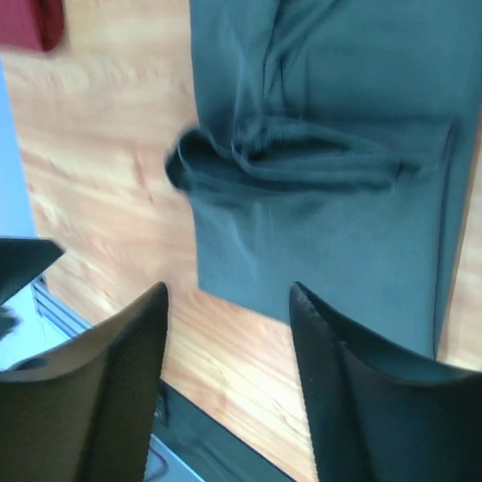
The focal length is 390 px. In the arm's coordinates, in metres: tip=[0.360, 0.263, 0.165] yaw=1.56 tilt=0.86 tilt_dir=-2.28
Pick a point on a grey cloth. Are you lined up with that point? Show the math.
Grey cloth: pixel (322, 166)
Where the gripper would land if lowered straight down: (369, 218)
Gap right in the image ≈ -0.028 m
Gap up in the image ≈ 0.030 m
Image right, in the arm's axes = (cos(yaw), sin(yaw)) = (cos(1.56), sin(1.56)) = (0.011, 1.000)
Image up, in the arm's axes = (-sin(yaw), cos(yaw)) = (-1.000, 0.011)
Move = gap right × image right + gap up × image up = -0.028 × (0.011, 1.000) + 0.030 × (-1.000, 0.011) = (-0.030, -0.028) m
New position = tip + move = (0.360, 0.263) + (-0.030, -0.028) = (0.330, 0.235) m
Distance to move = √((-0.030)² + (-0.028)²) = 0.041 m
Lined up (within 0.02 m)? 0.041 ≥ 0.02, so no
